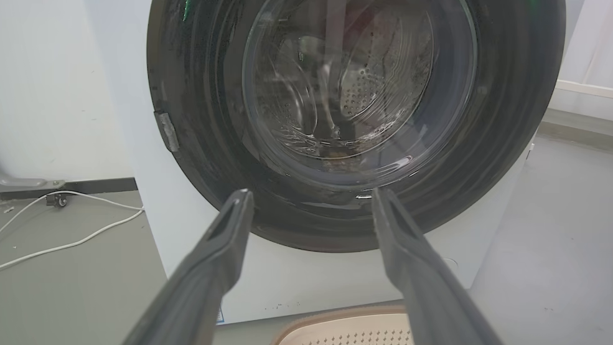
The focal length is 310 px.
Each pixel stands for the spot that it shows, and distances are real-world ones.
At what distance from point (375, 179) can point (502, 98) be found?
20.8 cm

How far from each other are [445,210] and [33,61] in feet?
3.78

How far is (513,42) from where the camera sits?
36.4cm

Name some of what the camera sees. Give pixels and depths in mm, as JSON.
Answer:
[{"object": "basket", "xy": [333, 337], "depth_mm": 499}]

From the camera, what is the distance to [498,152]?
1.419 feet

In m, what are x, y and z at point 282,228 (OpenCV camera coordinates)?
(-0.036, 0.084, 0.464)

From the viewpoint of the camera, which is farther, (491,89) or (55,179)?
(55,179)

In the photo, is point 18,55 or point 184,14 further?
point 18,55

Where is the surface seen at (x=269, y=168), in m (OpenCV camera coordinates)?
(-0.052, -0.006, 0.443)

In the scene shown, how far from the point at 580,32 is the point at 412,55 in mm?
1563

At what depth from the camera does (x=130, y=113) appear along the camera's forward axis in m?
0.39

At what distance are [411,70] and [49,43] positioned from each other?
3.265 ft

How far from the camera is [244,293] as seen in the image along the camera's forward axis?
57.3 centimetres

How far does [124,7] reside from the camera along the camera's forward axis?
1.087ft

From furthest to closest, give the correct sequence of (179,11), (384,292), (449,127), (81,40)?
1. (81,40)
2. (384,292)
3. (449,127)
4. (179,11)

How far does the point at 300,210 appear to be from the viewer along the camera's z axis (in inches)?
18.33

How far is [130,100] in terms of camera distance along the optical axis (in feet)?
1.24

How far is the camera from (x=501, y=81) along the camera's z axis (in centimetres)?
39.2
